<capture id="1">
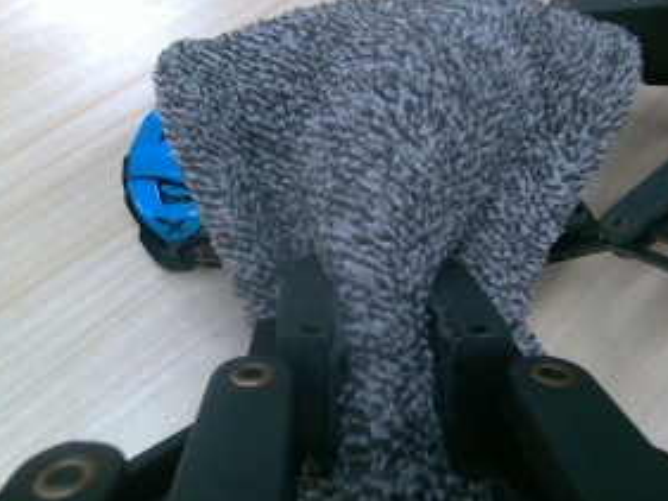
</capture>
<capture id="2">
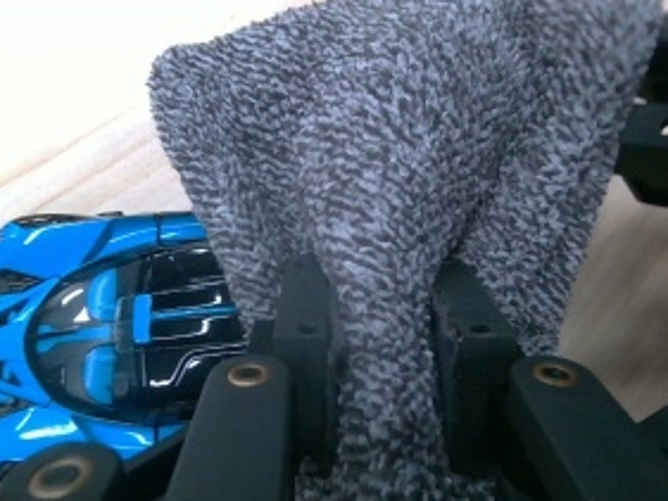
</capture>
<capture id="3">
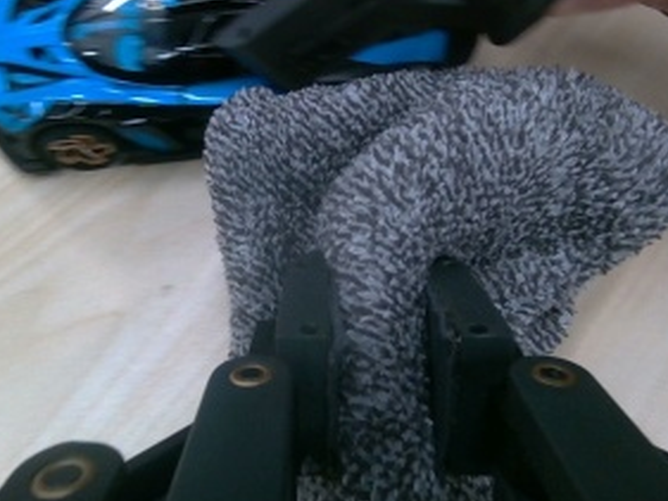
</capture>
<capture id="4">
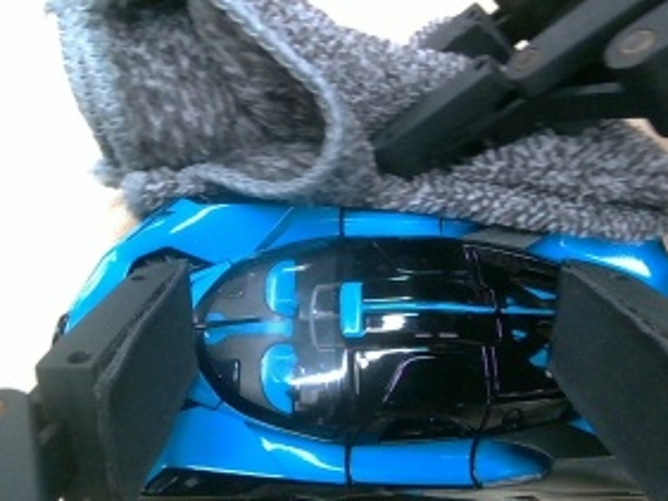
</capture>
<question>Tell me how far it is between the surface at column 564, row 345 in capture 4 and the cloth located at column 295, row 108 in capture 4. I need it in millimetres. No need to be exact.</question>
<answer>74 mm</answer>
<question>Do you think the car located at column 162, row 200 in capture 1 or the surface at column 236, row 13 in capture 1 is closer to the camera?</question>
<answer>the car located at column 162, row 200 in capture 1</answer>
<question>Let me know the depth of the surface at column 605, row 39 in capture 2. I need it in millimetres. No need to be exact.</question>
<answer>95 mm</answer>
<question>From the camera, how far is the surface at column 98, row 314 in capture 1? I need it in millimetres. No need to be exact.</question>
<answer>171 mm</answer>
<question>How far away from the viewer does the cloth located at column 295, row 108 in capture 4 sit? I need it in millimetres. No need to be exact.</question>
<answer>117 mm</answer>
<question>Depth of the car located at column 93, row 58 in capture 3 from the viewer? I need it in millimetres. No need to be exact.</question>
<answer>143 mm</answer>
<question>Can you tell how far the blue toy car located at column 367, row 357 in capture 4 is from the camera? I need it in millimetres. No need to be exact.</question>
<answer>88 mm</answer>
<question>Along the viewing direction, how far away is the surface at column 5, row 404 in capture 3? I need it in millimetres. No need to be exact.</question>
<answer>133 mm</answer>
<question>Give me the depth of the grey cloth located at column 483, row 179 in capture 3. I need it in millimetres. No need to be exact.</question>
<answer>83 mm</answer>
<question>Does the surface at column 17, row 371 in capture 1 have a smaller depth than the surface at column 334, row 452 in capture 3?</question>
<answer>no</answer>
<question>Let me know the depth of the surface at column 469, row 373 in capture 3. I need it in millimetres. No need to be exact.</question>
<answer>66 mm</answer>
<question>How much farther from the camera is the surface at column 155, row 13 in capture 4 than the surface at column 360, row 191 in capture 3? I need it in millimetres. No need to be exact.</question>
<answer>35 mm</answer>
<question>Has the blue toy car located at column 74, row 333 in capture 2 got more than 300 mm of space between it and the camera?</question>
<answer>no</answer>
